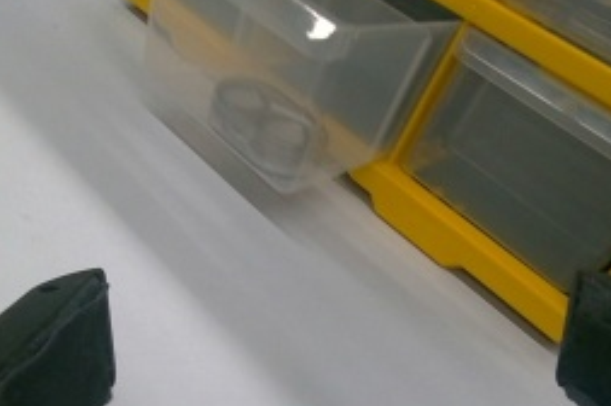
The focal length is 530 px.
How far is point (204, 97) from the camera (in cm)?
25.4
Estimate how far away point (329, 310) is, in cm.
22.8
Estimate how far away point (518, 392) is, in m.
0.23
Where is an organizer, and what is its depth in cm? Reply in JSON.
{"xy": [291, 59], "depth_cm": 21.0}
